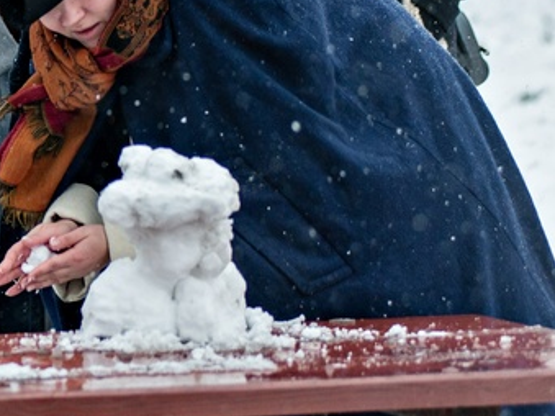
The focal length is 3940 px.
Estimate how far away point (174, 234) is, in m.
6.16
